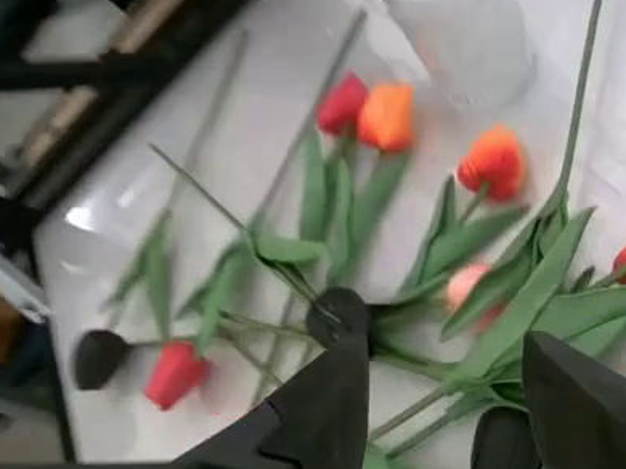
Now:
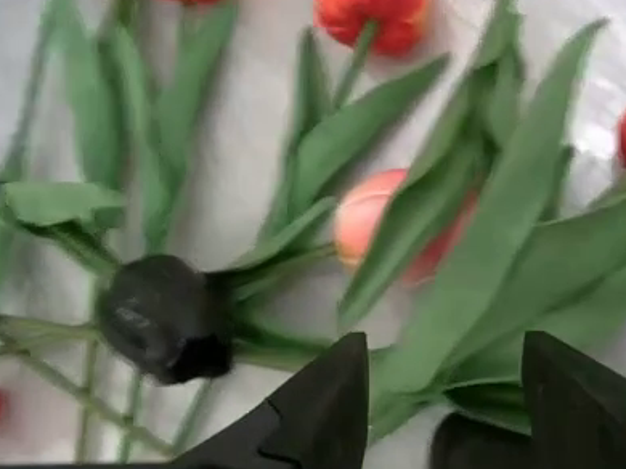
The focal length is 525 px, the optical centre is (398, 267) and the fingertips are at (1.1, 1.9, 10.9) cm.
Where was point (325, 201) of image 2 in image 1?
[443, 275]
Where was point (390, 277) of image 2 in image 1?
[469, 322]
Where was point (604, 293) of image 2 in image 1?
[582, 339]
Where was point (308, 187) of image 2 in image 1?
[434, 266]
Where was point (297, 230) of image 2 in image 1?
[424, 288]
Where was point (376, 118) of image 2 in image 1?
[481, 234]
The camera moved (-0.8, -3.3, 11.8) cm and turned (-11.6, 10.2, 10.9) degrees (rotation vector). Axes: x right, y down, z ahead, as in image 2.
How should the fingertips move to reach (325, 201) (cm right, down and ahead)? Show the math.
In image 1: (443, 275)
Lens distortion: small
With the camera's turn undone = (443, 275) rotated by (11.6, -10.2, -10.9) degrees = (340, 168)
Disparity in y = 168 - 201 = -33 px
Pixels from centre = 168 - 267 = -99 px
Depth = (focal length * move down - pixels from centre * move ahead) / disparity = (525 * (-3.3) - (-99) * 11.8) / (-33) = (-1732.5 - (-1168.2)) / (-33) = -564.3 / (-33) = 17.1 cm
Right of the camera = (x - centre x) * depth / focal length = (325 - 398) * 17.1 / 525 = -2.4 cm
Down from the camera = (y - centre y) * depth / focal length = (201 - 267) * 17.1 / 525 = -2.1 cm
From the fingertips = (right, down, depth) - fingertips = (-2.4, -2.1, 17.1) - (1.1, 1.9, 10.9) = (-3.5, -4.0, 6.2) cm
If I closed now, would that point be between the fingertips? no
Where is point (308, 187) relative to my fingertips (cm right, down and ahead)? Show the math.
In image 1: (434, 266)
Lens distortion: small
With the camera's turn undone = (434, 266) rotated by (11.6, -10.2, -10.9) degrees = (329, 160)
Disparity in y = 160 - 187 = -27 px
Pixels from centre = 160 - 267 = -107 px
Depth = (focal length * move down - pixels from centre * move ahead) / disparity = (525 * (-3.3) - (-107) * 11.8) / (-27) = (-1732.5 - (-1262.6)) / (-27) = -469.9 / (-27) = 17.4 cm
Right of the camera = (x - centre x) * depth / focal length = (308 - 398) * 17.4 / 525 = -3.0 cm
Down from the camera = (y - centre y) * depth / focal length = (187 - 267) * 17.4 / 525 = -2.7 cm
From the fingertips = (right, down, depth) - fingertips = (-3.0, -2.7, 17.4) - (1.1, 1.9, 10.9) = (-4.1, -4.6, 6.5) cm
If I closed now, would that point be between the fingertips? no
